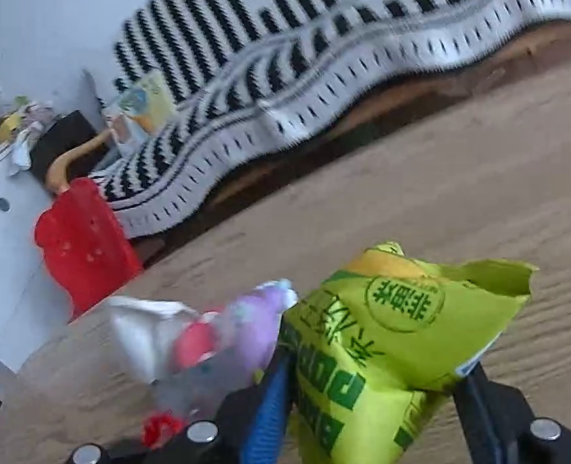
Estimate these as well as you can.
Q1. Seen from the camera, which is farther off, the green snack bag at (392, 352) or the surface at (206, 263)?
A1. the surface at (206, 263)

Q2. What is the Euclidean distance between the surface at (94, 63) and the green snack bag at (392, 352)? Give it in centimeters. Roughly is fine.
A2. 174 centimeters

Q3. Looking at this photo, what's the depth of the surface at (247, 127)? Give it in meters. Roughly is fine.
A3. 0.91 meters

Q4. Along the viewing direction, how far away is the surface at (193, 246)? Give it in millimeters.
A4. 427 millimeters

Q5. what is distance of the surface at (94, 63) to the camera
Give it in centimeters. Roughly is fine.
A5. 143 centimeters

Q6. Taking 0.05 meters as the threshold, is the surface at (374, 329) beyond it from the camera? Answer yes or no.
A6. yes

